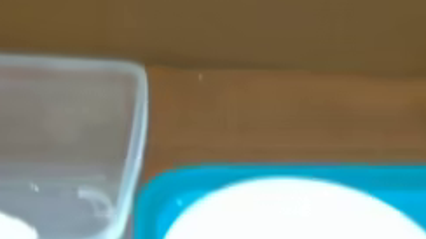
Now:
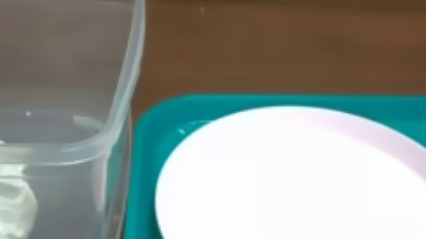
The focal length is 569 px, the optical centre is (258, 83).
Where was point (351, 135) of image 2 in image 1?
[341, 206]
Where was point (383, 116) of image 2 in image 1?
[372, 185]
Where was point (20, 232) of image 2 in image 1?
out of view
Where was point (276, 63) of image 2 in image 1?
[271, 131]
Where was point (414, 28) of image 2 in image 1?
[403, 94]
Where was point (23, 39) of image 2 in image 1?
[32, 117]
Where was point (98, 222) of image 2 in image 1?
out of view
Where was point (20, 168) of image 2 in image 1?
out of view
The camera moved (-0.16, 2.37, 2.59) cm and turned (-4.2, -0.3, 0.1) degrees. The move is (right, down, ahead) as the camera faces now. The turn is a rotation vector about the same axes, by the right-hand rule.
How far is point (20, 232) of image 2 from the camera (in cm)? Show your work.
In image 1: out of view, so can't triangulate
Estimated depth ≈ 23.8 cm
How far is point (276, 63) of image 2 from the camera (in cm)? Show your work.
In image 1: (271, 131)
Lens distortion: small
Without the rotation = (271, 131) rotated by (4.2, 0.3, -0.1) degrees = (274, 89)
Parallax in y = 89 − 63 = 26 px
Pixels from centre = 89 − 83 = 6 px
Depth = (focal length × move down − pixels from centre × move ahead) / parallax = (569 × 2.37 − 6 × 2.59) / 26 = (1348.53 − 15.54) / 26 = 1332.99 / 26 = 51.3 cm
